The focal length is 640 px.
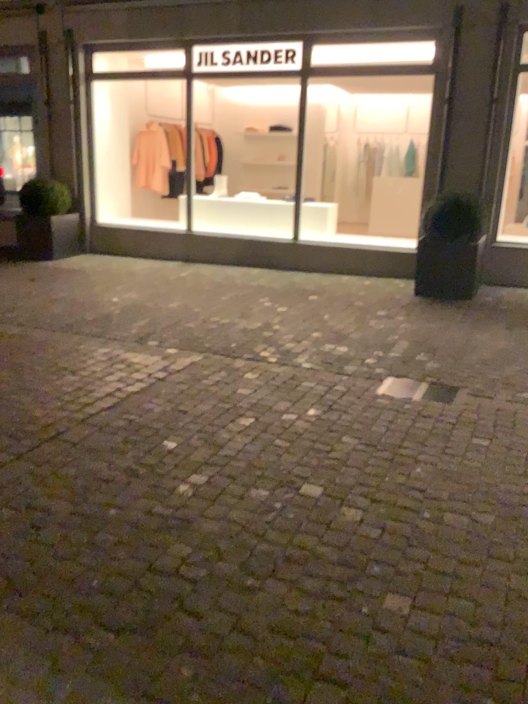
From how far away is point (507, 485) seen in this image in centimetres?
286

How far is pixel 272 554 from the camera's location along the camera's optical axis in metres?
2.35

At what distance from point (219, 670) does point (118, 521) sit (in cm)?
87

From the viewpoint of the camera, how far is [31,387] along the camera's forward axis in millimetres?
3965

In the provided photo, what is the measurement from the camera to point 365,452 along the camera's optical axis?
125 inches

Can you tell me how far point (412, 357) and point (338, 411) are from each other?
1296 millimetres

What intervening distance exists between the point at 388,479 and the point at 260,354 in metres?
2.04

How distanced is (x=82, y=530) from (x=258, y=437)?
3.65 ft

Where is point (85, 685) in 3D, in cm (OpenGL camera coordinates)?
(-49, -92, -178)

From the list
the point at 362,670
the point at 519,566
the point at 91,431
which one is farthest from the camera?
the point at 91,431

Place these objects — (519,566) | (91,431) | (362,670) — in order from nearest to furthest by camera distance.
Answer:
(362,670) < (519,566) < (91,431)

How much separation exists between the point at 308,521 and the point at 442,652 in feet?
2.51

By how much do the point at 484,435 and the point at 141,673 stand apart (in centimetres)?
227

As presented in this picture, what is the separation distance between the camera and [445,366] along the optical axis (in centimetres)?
459

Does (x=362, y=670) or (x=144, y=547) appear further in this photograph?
(x=144, y=547)

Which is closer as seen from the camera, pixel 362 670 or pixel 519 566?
pixel 362 670

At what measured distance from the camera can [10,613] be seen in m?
2.04

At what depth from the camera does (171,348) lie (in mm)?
4847

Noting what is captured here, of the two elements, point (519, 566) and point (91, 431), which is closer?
point (519, 566)

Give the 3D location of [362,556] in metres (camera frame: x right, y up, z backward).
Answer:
(0.36, -0.75, -2.34)

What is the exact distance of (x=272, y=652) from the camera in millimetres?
1911

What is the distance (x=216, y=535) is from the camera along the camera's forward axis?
2452mm

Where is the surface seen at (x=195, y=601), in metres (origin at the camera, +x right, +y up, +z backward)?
(-0.22, -0.82, -2.10)
